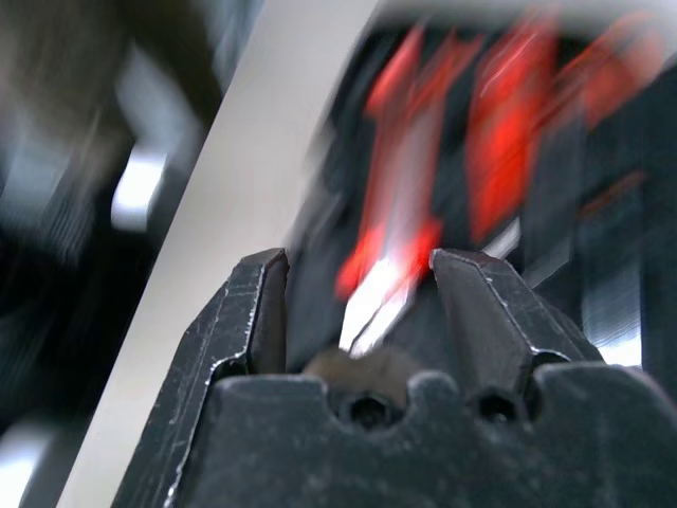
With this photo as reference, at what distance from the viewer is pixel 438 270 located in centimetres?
11.2

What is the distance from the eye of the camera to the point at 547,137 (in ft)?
0.59

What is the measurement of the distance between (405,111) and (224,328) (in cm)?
16.2

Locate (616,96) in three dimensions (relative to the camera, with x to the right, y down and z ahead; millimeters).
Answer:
(122, -67, 181)

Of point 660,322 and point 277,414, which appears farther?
point 660,322

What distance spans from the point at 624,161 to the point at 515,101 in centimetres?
5.2

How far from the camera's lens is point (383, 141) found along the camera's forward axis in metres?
0.20

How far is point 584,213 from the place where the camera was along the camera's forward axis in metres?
0.16

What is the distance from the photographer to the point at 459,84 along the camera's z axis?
0.656 feet

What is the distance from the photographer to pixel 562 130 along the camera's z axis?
0.592 feet

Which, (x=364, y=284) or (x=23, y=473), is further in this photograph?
(x=23, y=473)

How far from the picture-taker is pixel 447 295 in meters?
0.10

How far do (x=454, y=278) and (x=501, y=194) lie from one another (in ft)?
0.32

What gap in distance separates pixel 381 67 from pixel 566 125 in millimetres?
90

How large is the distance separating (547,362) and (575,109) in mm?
164

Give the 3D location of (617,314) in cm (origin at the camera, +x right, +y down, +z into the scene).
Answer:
(9.8, 2.3, 14.5)

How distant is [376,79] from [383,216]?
0.244ft

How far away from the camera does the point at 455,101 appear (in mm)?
197

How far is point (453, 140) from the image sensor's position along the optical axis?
19.0 centimetres

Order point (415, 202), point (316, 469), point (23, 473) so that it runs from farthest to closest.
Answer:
point (23, 473) → point (415, 202) → point (316, 469)

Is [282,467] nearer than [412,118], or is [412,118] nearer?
[282,467]

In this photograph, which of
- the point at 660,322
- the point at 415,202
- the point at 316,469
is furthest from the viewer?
the point at 415,202

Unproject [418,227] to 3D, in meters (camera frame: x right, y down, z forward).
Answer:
(0.034, -0.010, 0.175)
